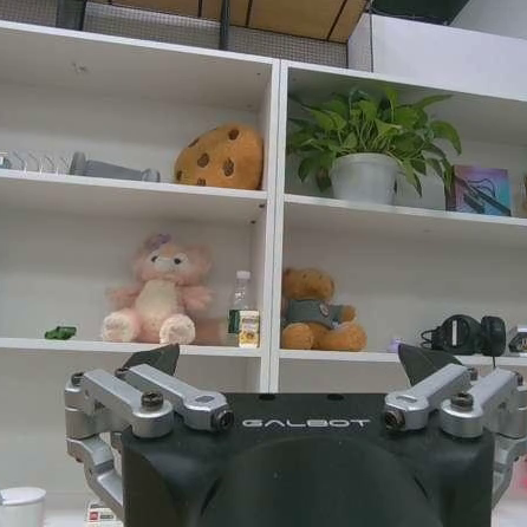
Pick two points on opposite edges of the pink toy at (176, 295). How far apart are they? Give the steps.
Actual span ~ 19.3 cm
Edges: (130, 286), (208, 302)
Apparent span = sqrt((208 - 130)**2 + (302 - 286)**2) = 80 px
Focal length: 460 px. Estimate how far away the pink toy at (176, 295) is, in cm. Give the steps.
Distance from the camera = focal length * actual span / apparent span = 460 * 19.3 / 80 = 111.0 cm
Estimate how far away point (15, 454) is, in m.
1.055
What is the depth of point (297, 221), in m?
1.201
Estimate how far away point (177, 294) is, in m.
1.082
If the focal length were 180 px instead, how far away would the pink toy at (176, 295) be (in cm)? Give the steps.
Distance from the camera = focal length * actual span / apparent span = 180 * 19.3 / 80 = 43.4 cm
